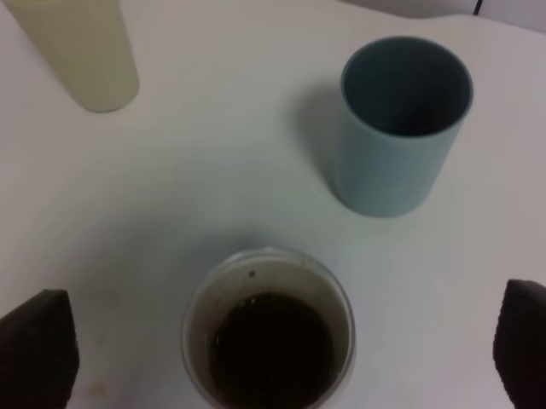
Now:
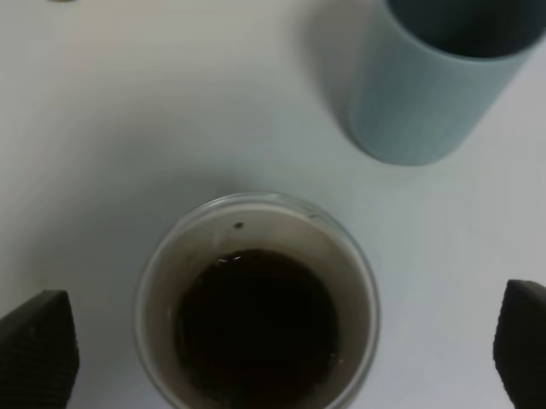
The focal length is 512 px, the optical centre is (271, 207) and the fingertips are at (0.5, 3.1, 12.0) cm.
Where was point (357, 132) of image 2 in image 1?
[342, 193]
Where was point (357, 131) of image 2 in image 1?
[342, 192]
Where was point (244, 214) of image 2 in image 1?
[255, 265]
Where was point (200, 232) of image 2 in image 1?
[224, 281]
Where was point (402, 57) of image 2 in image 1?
[363, 141]
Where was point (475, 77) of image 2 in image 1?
[421, 149]
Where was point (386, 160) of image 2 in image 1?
[367, 213]
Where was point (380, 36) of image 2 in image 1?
[346, 126]
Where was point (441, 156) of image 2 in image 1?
[410, 208]
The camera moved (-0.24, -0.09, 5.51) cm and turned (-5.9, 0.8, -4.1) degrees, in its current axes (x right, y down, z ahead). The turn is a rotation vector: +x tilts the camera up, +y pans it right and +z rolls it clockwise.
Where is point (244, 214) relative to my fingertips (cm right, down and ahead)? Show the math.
In image 1: (255, 265)
Lens distortion: small
With the camera's turn undone = (255, 265) rotated by (5.9, -0.8, 4.1) degrees = (246, 211)
Disparity in y = 211 - 214 = -3 px, too small to triangulate
Estimated depth ≈ 15.5 cm
Right of the camera = (x - centre x) * depth / focal length = (244 - 271) * 15.5 / 512 = -0.8 cm
Down from the camera = (y - centre y) * depth / focal length = (214 - 207) * 15.5 / 512 = 0.2 cm
Offset = (right, down, depth) - fingertips = (-0.8, 0.2, 15.5) - (0.5, 3.1, 12.0) = (-1.3, -2.9, 3.5) cm
Would closing now pinch that exact spot? no
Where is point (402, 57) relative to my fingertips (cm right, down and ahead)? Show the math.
In image 1: (363, 141)
Lens distortion: small
With the camera's turn undone = (363, 141) rotated by (5.9, -0.8, 4.1) degrees = (364, 93)
Disparity in x = 364 - 402 = -38 px
Pixels from centre = 364 - 271 = 93 px
Depth = (focal length * move right - pixels from centre * move ahead) / disparity = (512 * (-0.24) - 93 * 5.51) / (-38) = (-122.88 - 512.43) / (-38) = -635.31 / (-38) = 16.7 cm
Right of the camera = (x - centre x) * depth / focal length = (402 - 271) * 16.7 / 512 = 4.3 cm
Down from the camera = (y - centre y) * depth / focal length = (57 - 207) * 16.7 / 512 = -4.9 cm
Offset = (right, down, depth) - fingertips = (4.3, -4.9, 16.7) - (0.5, 3.1, 12.0) = (3.8, -8.0, 4.7) cm
Would closing now pinch that exact spot? no
